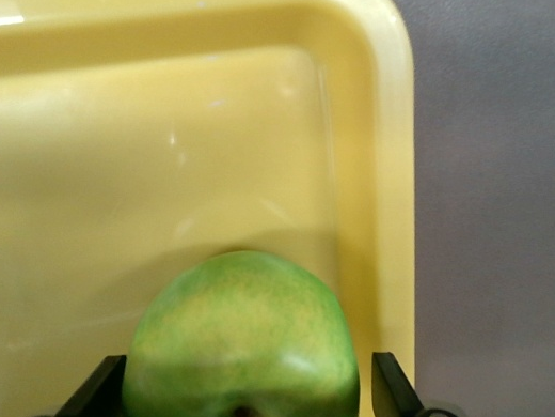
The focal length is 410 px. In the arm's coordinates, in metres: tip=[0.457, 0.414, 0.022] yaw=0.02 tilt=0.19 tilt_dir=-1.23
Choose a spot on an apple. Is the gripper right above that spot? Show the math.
Apple: at (240, 375)
Spot straight below the gripper: (250, 361)
Offset right in the image ≈ -0.001 m
Offset up in the image ≈ 0.029 m, after correcting for the viewing angle (in raw pixels, the point is below the landing spot)
Image right, in the arm's axes = (cos(yaw), sin(yaw)) = (cos(0.02), sin(0.02)) = (1.000, 0.020)
Image up, in the arm's axes = (-sin(yaw), cos(yaw)) = (-0.020, 1.000)
Move = offset right × image right + offset up × image up = -0.001 × (1.000, 0.020) + 0.029 × (-0.020, 1.000) = (-0.002, 0.029) m
Goal = tip + move = (0.457, 0.414) + (-0.002, 0.029) = (0.455, 0.443) m
Length of the move = √((-0.002)² + 0.029²) = 0.029 m
Lined up (within 0.02 m)? 0.029 ≥ 0.02, so no
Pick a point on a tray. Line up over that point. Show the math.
Tray: at (143, 119)
Spot straight below the gripper: (250, 361)
Offset right in the image ≈ -0.037 m
Offset up in the image ≈ 0.094 m
Image right, in the arm's axes = (cos(yaw), sin(yaw)) = (cos(0.02), sin(0.02)) = (1.000, 0.020)
Image up, in the arm's axes = (-sin(yaw), cos(yaw)) = (-0.020, 1.000)
Move = offset right × image right + offset up × image up = -0.037 × (1.000, 0.020) + 0.094 × (-0.020, 1.000) = (-0.039, 0.093) m
Goal = tip + move = (0.457, 0.414) + (-0.039, 0.093) = (0.418, 0.507) m
Length of the move = √((-0.039)² + 0.093²) = 0.101 m
Lined up already (within 0.02 m)? 0.101 ≥ 0.02, so no
